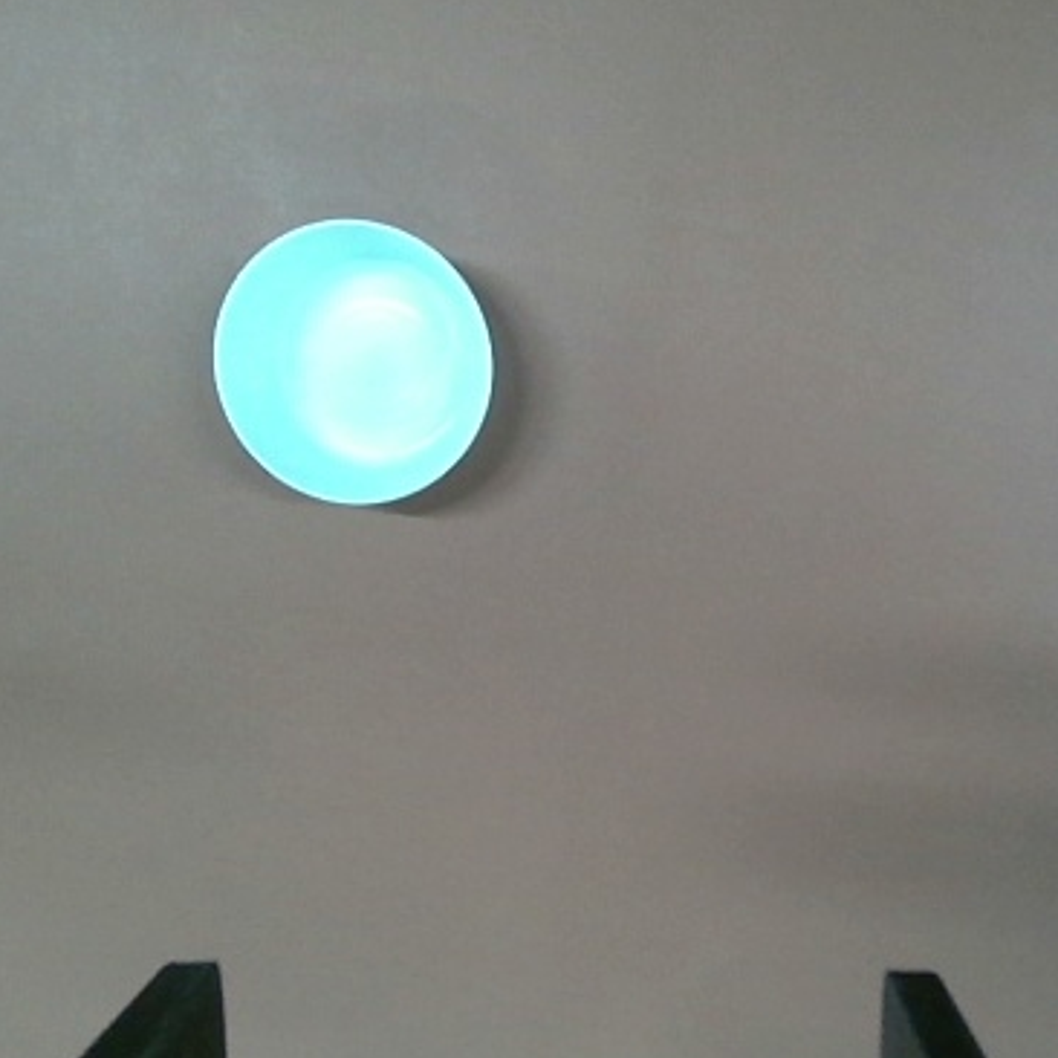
Is the breadth of the blue bowl at (357,362) smaller than 3.5 inches? (yes/no)
Answer: No
What's the camera depth reading for the blue bowl at (357,362), in inches?
Answer: 20.1
